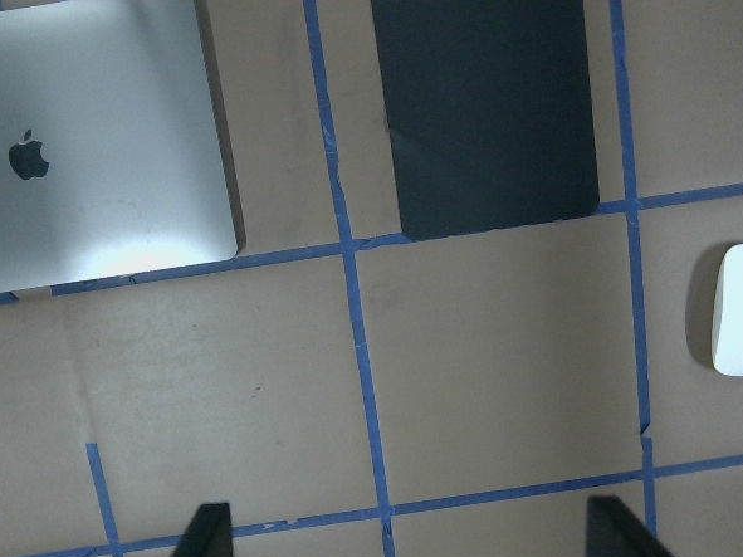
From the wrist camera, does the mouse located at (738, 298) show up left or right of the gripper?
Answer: Right.
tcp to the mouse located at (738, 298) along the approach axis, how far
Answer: Approx. 31.7 centimeters.
